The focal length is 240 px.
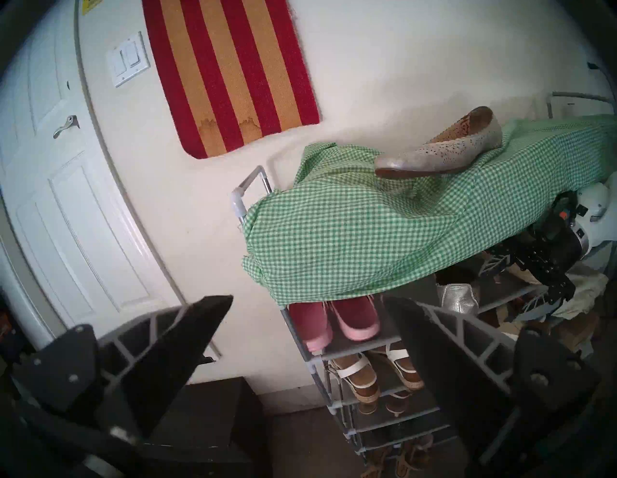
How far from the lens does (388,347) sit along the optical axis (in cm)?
51.4

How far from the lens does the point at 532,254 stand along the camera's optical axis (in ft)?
1.045

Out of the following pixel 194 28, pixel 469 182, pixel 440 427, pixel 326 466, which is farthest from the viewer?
pixel 326 466

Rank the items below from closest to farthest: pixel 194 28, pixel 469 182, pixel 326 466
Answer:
pixel 469 182, pixel 194 28, pixel 326 466

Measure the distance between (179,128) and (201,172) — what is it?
121mm

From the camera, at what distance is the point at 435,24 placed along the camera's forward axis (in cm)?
46.5

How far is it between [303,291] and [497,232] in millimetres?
268

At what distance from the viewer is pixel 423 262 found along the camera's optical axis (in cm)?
28.8

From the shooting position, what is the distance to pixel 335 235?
0.286m

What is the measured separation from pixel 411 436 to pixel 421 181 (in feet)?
2.561

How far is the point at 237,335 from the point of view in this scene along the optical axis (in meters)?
0.803

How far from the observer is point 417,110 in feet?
1.807

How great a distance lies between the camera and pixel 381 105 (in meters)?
0.546

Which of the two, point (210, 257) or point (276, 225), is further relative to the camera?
point (210, 257)

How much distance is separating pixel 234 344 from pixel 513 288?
84.0 cm

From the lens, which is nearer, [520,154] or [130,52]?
[520,154]

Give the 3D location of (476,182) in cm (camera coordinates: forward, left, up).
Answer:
(27.5, -21.6, 6.9)

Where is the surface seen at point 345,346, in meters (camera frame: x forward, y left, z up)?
(0.443, -0.075, -0.212)

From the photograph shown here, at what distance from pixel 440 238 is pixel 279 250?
0.661 feet

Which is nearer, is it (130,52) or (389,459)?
(130,52)

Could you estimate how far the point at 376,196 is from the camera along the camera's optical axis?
290 mm

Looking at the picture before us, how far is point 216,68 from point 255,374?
1.015 meters

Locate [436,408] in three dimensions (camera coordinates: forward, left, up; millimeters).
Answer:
(552, -349, -461)
